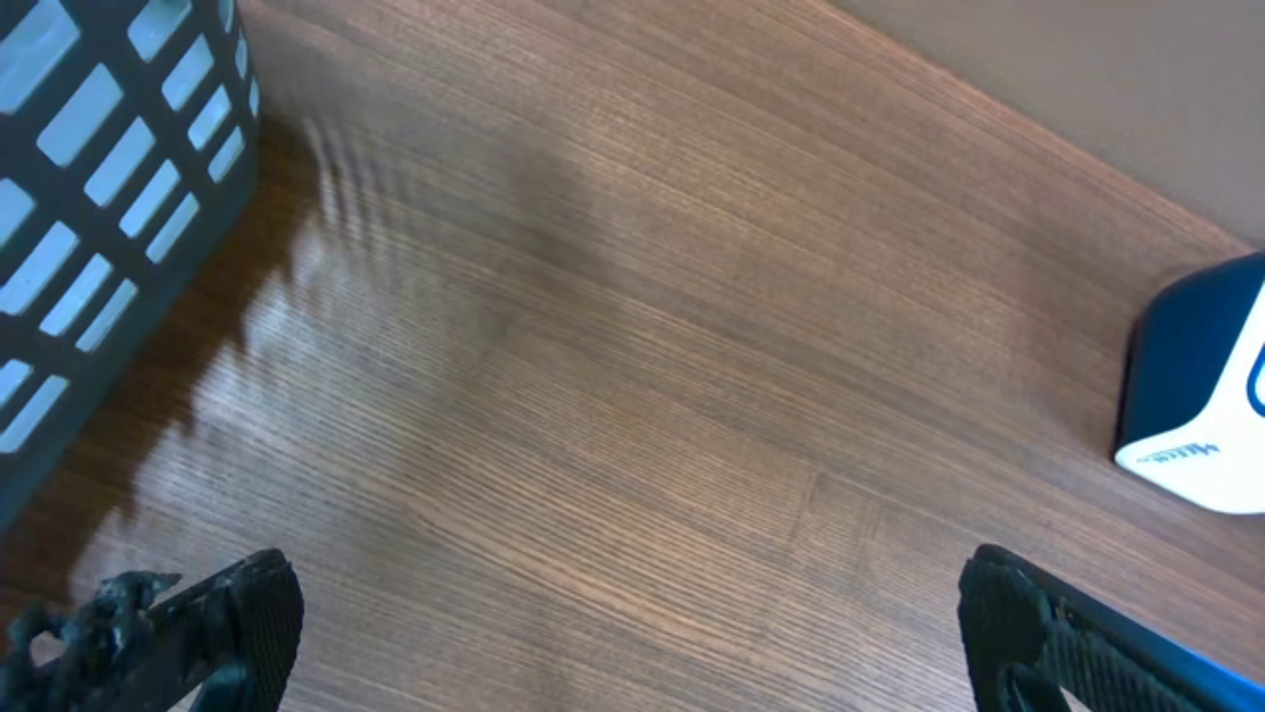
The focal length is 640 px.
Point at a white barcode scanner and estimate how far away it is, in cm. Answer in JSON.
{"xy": [1192, 404], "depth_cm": 31.3}
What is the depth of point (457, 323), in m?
0.290
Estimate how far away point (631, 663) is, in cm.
26.7
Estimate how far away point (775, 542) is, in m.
0.297
